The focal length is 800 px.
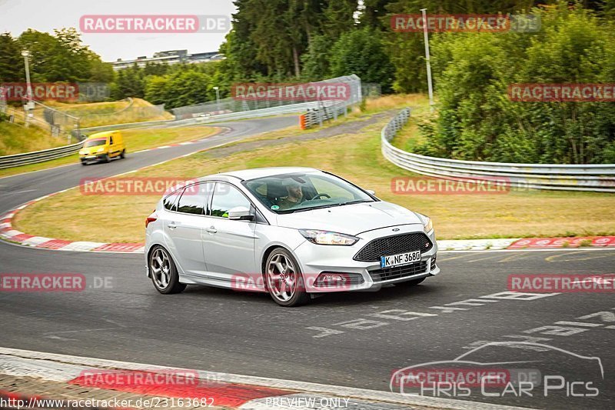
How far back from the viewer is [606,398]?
504 cm

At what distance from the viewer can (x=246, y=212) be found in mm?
9609

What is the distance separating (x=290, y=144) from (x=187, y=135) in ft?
58.6

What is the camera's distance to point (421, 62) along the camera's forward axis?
7569cm

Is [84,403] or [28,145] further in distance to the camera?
[28,145]

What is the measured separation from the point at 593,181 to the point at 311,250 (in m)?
15.6

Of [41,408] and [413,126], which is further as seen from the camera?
[413,126]

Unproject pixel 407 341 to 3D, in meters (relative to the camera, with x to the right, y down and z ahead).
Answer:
(0.88, 1.20, 7.06)

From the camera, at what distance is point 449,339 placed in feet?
22.9

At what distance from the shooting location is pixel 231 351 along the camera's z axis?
7324 millimetres

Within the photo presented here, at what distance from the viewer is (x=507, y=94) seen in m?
27.3

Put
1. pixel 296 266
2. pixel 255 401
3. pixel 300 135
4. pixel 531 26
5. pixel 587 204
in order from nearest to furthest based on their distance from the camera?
1. pixel 255 401
2. pixel 296 266
3. pixel 587 204
4. pixel 531 26
5. pixel 300 135

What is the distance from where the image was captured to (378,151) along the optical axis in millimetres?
38438

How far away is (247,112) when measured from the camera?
7800 centimetres

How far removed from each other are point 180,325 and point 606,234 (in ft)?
25.2

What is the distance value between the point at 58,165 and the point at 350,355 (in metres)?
41.3

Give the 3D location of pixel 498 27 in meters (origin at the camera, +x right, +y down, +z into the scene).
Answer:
(6.91, -6.42, 28.92)

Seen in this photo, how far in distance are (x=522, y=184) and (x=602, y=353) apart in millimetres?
18759

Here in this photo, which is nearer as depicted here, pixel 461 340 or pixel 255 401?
pixel 255 401

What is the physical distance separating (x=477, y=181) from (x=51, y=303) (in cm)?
1796

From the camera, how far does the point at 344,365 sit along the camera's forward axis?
642cm

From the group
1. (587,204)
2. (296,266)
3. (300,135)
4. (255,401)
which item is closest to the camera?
(255,401)

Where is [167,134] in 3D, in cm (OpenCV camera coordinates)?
(-1084, -549, 6209)
